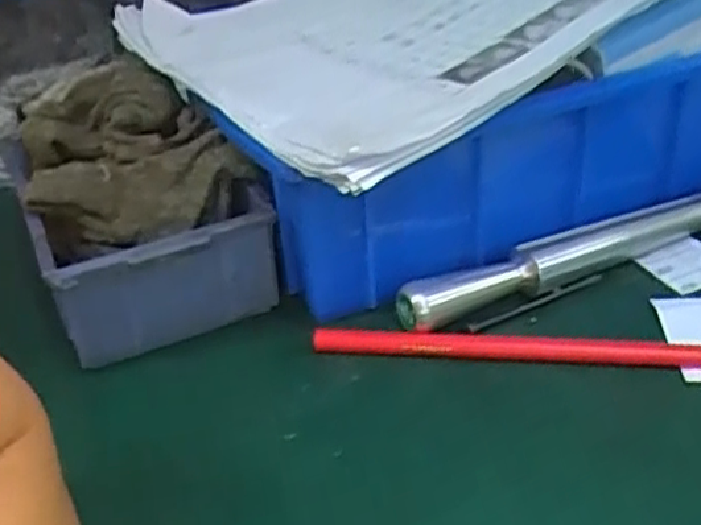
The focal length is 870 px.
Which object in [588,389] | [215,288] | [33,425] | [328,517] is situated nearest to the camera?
[33,425]

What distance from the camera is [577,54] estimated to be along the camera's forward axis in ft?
1.151

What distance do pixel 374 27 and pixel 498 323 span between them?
0.158 m

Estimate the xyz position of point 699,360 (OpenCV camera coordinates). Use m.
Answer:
(0.137, 0.039, 0.341)

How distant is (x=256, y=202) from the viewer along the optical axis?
378 millimetres

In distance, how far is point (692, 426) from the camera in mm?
322

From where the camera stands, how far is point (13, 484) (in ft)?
0.755

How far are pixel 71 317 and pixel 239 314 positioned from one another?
0.239 feet

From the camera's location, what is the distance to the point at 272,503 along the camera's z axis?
0.306 meters

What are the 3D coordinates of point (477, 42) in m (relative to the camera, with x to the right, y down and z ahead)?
(0.055, -0.095, 0.375)

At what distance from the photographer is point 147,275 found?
355mm

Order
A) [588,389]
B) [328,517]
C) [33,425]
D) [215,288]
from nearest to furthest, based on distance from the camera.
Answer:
[33,425] < [328,517] < [588,389] < [215,288]

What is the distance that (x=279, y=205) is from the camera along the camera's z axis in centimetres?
34.4

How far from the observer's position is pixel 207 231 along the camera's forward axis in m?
0.359

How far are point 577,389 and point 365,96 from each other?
0.501ft

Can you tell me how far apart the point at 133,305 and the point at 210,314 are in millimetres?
35

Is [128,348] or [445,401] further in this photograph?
[128,348]

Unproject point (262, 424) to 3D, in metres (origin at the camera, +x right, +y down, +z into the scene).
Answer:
(-0.034, 0.062, 0.337)

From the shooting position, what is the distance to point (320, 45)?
0.413m

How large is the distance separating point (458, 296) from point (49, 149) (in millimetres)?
230

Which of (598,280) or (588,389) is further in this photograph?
(598,280)

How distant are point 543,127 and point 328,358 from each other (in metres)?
0.133

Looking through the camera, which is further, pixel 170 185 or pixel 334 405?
pixel 170 185
